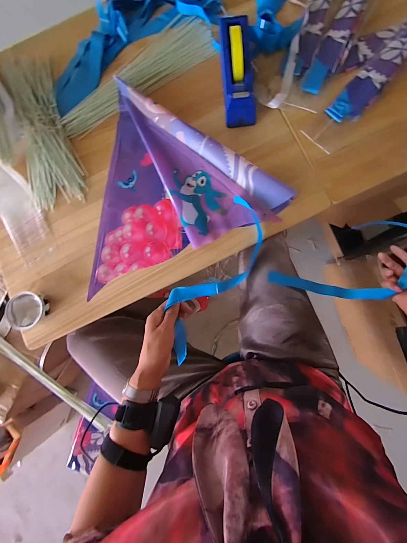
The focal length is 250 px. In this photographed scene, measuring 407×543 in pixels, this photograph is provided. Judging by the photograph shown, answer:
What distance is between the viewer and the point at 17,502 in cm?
155.0

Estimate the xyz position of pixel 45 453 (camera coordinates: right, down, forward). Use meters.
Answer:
(-0.899, 1.043, 1.671)

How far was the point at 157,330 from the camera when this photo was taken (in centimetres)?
44.9

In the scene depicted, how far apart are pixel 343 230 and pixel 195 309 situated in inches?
26.83

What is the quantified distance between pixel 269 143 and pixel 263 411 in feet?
1.84

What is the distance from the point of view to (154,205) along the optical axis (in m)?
0.61

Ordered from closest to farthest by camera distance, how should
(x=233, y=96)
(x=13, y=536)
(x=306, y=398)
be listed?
1. (x=306, y=398)
2. (x=233, y=96)
3. (x=13, y=536)

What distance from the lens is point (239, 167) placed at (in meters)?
0.56

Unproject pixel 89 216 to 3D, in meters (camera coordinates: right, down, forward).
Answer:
(-0.276, -0.141, 0.647)

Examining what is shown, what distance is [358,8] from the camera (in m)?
0.53

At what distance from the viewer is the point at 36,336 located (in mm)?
647

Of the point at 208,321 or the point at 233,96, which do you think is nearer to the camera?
the point at 233,96

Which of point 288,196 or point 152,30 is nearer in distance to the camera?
point 288,196

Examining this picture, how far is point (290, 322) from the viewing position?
53.2 centimetres

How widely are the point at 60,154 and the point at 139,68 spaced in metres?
0.30

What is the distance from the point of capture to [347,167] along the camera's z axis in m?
0.55

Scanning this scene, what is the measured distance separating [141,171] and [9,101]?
35.7 centimetres

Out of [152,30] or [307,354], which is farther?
[152,30]

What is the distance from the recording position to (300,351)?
20.56 inches

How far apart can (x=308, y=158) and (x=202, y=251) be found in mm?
334

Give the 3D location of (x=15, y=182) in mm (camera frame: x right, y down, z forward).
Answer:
(-456, -224, 651)

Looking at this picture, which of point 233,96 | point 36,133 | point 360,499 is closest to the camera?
point 360,499

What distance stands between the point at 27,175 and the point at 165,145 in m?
0.35
